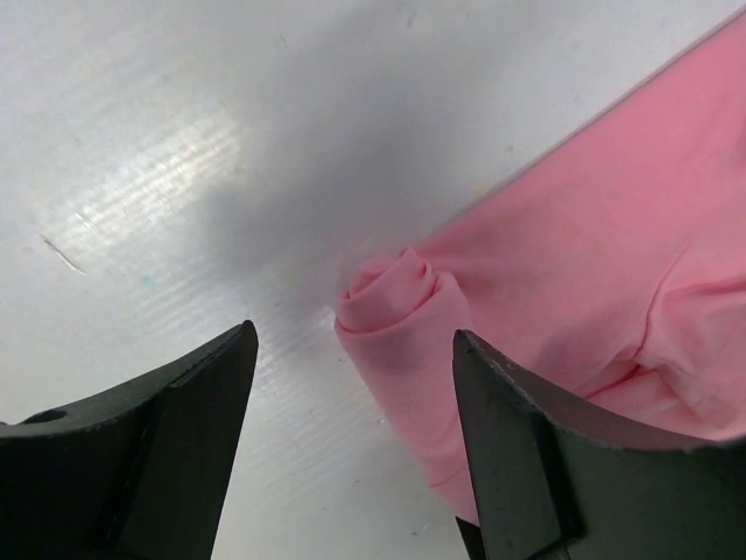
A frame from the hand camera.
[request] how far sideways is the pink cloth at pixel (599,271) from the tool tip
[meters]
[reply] 0.116 meters right
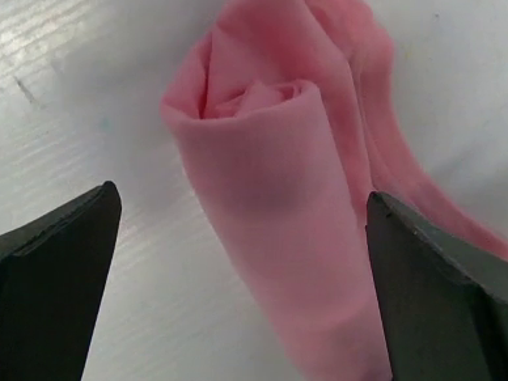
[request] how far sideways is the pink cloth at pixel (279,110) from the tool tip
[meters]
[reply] 0.012 meters right
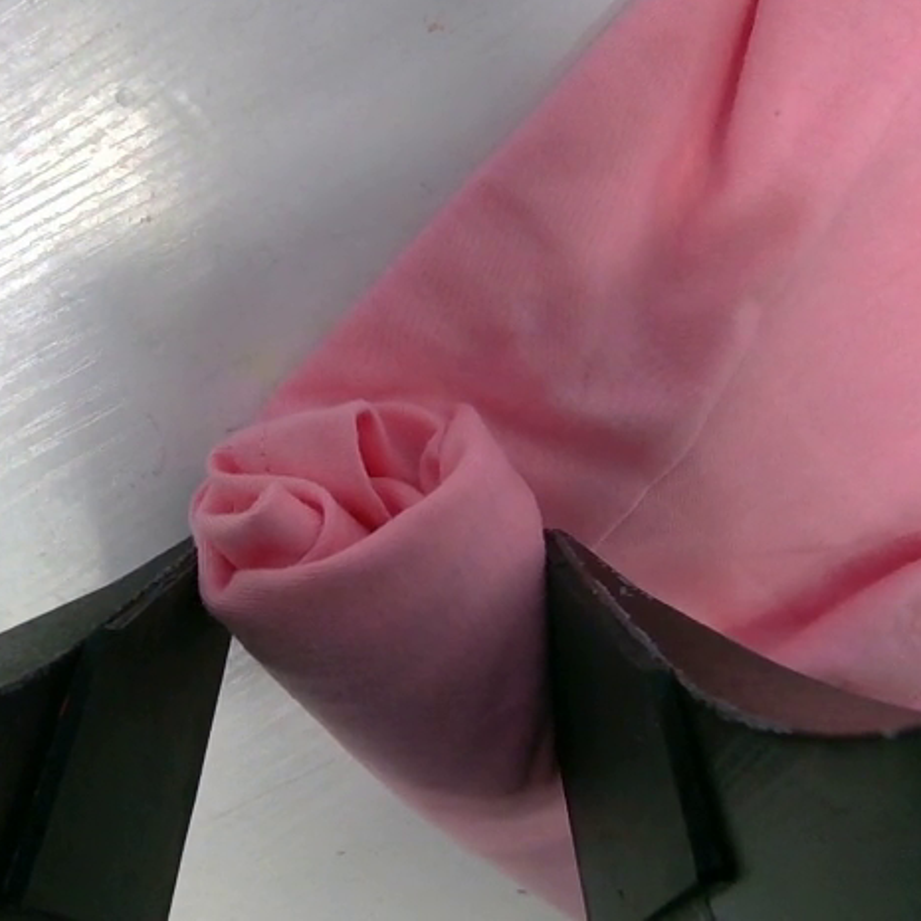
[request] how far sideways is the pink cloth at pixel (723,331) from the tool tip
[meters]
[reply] 0.064 meters right
